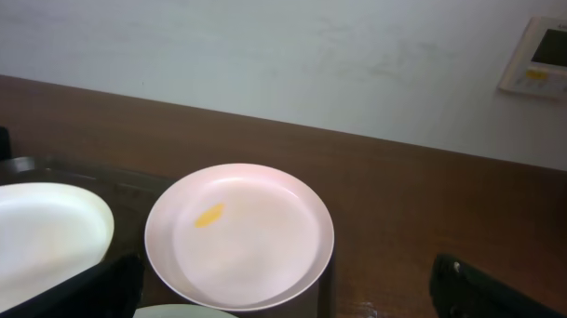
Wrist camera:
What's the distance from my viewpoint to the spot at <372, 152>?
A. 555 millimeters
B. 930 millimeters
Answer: A
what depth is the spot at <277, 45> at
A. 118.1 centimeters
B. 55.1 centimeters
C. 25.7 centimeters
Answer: B
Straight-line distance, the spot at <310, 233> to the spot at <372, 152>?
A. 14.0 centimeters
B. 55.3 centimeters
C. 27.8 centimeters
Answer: C
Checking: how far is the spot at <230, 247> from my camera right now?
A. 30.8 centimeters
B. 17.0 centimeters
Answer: A
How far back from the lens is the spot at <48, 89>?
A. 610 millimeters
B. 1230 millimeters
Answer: A
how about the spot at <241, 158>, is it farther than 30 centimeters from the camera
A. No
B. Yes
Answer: B
